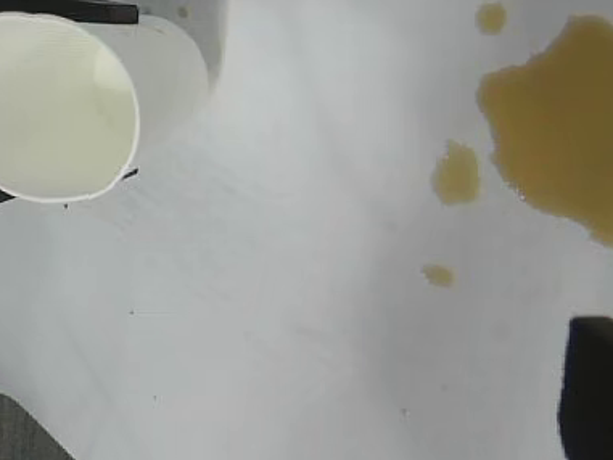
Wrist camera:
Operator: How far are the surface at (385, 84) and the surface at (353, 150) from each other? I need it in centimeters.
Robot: The surface at (385, 84) and the surface at (353, 150) sit about 2.7 centimeters from each other.
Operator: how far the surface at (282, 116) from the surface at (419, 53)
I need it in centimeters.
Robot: The segment joining the surface at (282, 116) and the surface at (419, 53) has a length of 6.2 centimeters.
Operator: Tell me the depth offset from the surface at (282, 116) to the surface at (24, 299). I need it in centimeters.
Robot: Taking the surface at (282, 116) as the reference, the surface at (24, 299) is farther away by 12.5 centimeters.
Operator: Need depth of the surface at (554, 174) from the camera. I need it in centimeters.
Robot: The surface at (554, 174) is at a depth of 25.3 centimeters.
